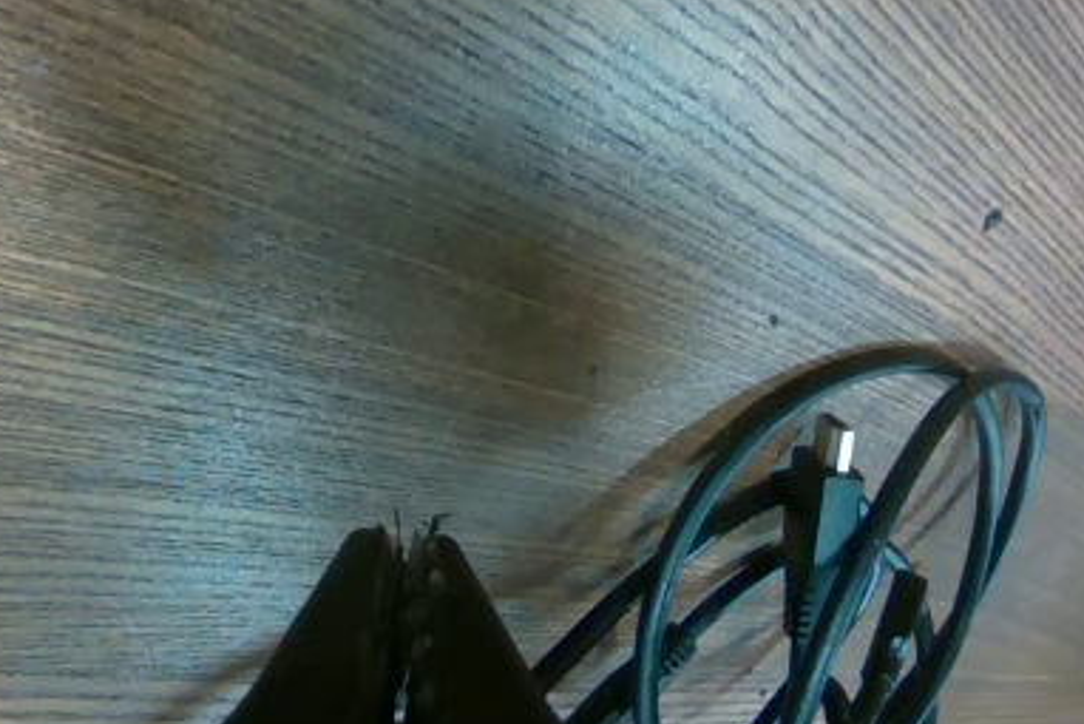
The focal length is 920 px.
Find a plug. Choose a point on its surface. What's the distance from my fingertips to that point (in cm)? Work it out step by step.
Where the fingertips would meet: pixel (404, 579), depth ~ 9.5 cm
Plug: pixel (824, 489), depth ~ 19.6 cm
Ahead = object depth - fingertip depth = 19.6 - 9.5 = 10.1 cm
Right of the fingertips ~ 8.9 cm
Down from the fingertips ~ 1.7 cm
Distance = sqrt(ahead**2 + right**2 + down**2) = sqrt(10.1**2 + 8.9**2 + 1.7**2) = 13.6 cm
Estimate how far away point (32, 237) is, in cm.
10.7
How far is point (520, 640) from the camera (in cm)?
20.5
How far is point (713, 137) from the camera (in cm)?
15.0
